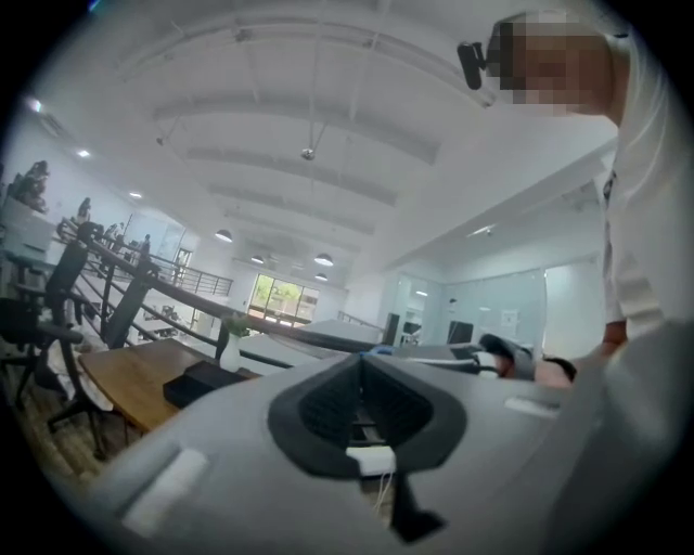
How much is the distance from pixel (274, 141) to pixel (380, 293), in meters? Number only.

4.22

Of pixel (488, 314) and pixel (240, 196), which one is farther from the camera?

pixel (240, 196)

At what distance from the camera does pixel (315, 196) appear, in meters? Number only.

4.20

